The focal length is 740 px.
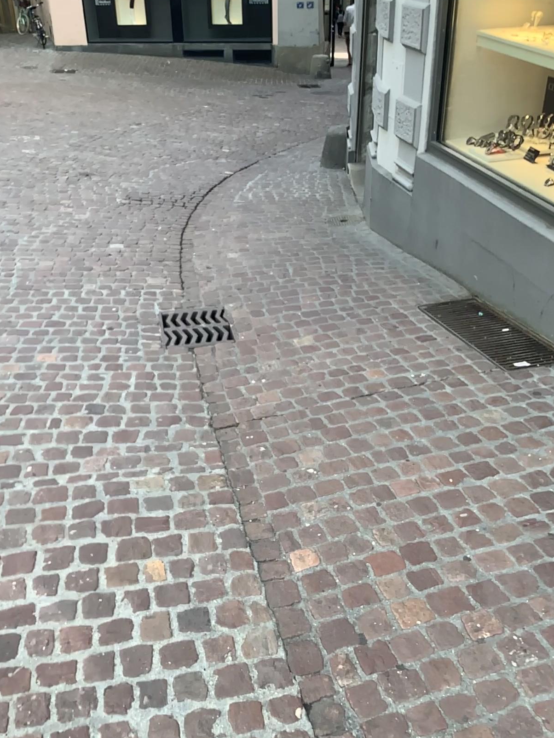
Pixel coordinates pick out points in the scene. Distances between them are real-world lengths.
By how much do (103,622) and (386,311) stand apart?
2.56 meters

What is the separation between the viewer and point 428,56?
14.3 ft

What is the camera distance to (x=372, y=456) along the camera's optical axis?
9.12 ft

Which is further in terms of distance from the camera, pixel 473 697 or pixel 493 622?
pixel 493 622

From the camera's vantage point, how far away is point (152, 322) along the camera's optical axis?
4054 millimetres

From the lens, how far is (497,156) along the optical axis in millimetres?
4563

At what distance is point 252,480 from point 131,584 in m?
0.66

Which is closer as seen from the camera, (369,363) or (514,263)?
(369,363)

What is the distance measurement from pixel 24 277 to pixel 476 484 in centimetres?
316

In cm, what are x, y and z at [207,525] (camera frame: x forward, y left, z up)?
(245, 23, -52)

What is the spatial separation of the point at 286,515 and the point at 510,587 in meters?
0.75

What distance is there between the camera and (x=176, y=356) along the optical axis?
3682mm

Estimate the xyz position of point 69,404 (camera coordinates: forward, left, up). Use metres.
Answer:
(3.17, 0.89, -0.15)

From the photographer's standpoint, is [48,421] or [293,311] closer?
[48,421]

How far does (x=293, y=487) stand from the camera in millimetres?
2636

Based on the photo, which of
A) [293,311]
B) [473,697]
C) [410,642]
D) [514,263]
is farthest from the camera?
[293,311]

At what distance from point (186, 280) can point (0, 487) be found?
2.29 m

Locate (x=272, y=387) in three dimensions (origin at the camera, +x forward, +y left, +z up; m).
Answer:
(3.35, 0.02, -0.08)

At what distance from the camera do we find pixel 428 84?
14.5ft

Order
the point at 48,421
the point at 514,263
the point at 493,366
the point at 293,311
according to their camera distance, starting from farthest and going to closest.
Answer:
1. the point at 293,311
2. the point at 514,263
3. the point at 493,366
4. the point at 48,421

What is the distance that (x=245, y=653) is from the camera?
1948 millimetres

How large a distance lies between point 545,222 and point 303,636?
2502 millimetres

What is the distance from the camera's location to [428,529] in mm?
2376
